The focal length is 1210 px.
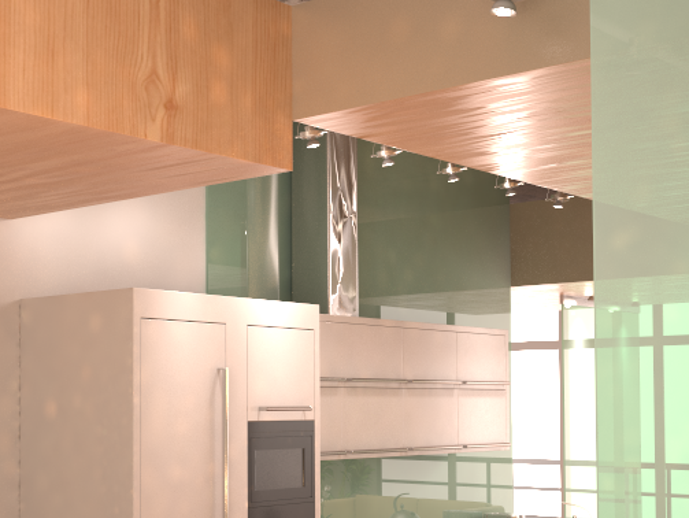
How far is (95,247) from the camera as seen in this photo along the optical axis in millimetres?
5526

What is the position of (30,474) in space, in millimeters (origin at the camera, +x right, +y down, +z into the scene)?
(-1338, 919, 5014)

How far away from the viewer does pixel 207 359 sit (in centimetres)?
503

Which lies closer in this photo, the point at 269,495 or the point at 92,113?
the point at 92,113

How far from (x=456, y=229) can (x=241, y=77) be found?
163 inches

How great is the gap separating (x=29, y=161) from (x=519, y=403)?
10043mm

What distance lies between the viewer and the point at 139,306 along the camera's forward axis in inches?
187

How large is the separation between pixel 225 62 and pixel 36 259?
5.62 feet

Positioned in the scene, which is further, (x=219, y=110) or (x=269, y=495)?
(x=269, y=495)

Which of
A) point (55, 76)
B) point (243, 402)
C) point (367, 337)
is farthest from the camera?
point (367, 337)

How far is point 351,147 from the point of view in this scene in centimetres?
667

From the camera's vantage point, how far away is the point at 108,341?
4.78 meters

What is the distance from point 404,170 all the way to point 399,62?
11.9 feet

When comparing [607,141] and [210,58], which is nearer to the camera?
[607,141]

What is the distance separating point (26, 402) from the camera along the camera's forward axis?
5.07 m

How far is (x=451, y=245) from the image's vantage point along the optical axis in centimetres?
795

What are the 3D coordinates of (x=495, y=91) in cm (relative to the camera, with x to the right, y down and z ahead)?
(46, -52, 392)

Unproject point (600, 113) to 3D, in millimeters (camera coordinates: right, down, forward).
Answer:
(477, -271, 2389)

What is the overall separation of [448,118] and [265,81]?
646mm

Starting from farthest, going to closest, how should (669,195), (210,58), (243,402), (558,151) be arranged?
1. (243,402)
2. (558,151)
3. (210,58)
4. (669,195)

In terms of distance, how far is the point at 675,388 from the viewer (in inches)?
88.4

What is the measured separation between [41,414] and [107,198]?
1.02 meters

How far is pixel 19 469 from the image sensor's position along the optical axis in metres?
5.06
